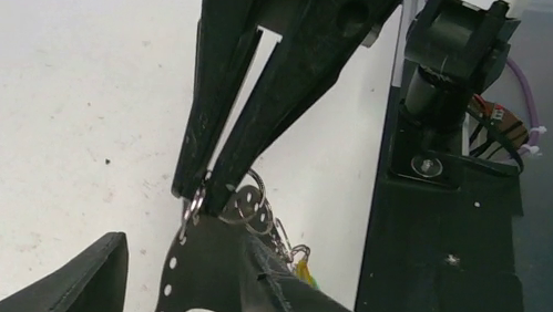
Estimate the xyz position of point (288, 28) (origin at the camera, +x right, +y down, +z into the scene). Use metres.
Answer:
(0.003, -0.037, 0.143)

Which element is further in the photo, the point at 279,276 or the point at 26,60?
the point at 26,60

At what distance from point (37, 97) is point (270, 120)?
50.8 centimetres

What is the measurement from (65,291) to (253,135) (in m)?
0.080

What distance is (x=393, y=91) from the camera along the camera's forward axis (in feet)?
1.997

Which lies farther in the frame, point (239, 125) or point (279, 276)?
point (239, 125)

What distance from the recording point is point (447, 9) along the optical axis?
456 mm

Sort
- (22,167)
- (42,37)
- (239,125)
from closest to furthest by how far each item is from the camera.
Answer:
(239,125) < (22,167) < (42,37)

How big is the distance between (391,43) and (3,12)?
1.837 ft

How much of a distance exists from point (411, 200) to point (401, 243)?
0.174 ft

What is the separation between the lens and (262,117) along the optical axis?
150 millimetres

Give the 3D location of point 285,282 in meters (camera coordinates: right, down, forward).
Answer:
(0.002, 0.027, 0.100)

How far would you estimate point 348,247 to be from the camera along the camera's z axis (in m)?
0.457

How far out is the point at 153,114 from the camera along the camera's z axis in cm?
55.4

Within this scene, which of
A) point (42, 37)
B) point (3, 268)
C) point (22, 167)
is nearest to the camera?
point (3, 268)

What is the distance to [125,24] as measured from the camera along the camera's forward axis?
67.1 cm

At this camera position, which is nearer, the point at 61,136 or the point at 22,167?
the point at 22,167

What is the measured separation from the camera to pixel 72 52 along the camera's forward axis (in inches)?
24.47

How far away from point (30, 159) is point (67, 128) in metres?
0.058

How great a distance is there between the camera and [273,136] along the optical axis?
155 millimetres

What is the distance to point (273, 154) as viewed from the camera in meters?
0.528

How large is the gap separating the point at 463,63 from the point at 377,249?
181mm

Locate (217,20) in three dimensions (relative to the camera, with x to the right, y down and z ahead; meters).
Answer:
(-0.017, -0.039, 0.140)
